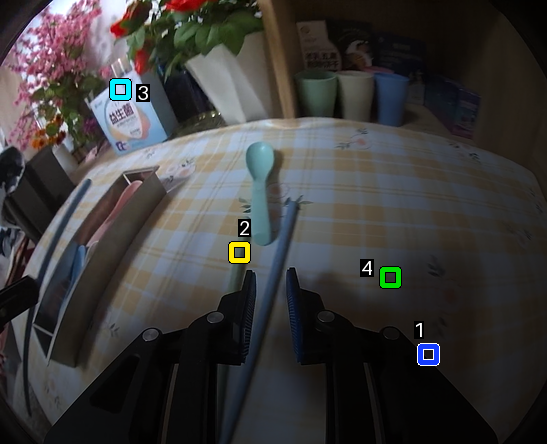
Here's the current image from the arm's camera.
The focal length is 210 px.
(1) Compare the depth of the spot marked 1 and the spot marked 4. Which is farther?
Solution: the spot marked 4
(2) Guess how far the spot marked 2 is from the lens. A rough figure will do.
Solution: approximately 18 centimetres
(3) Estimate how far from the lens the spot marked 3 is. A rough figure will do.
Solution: approximately 37 centimetres
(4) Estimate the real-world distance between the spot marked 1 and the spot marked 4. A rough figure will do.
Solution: approximately 7 centimetres
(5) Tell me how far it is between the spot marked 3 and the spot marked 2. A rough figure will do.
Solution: approximately 58 centimetres
